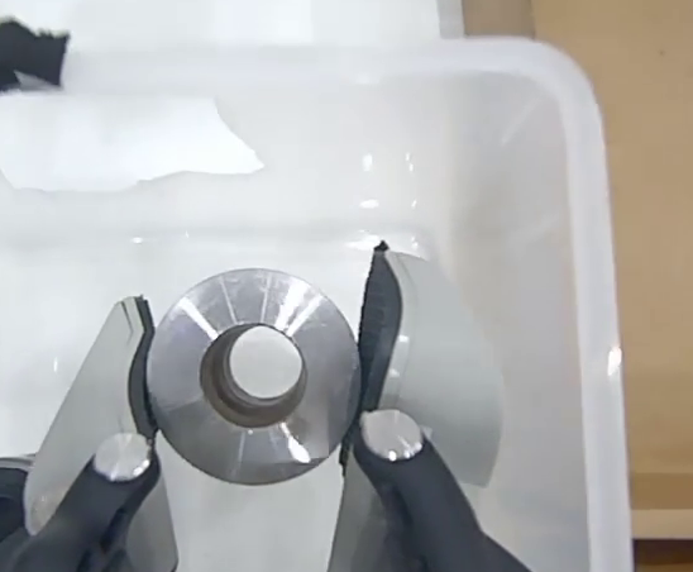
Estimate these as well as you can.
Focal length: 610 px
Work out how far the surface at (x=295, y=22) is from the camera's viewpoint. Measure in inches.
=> 9.5 in
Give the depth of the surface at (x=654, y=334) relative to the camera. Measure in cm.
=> 21.7 cm
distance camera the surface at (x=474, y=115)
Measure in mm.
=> 152 mm
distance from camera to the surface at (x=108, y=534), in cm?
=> 7.5 cm
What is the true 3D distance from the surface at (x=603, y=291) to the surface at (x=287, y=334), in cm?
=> 6.3 cm
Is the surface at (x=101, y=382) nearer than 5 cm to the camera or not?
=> No
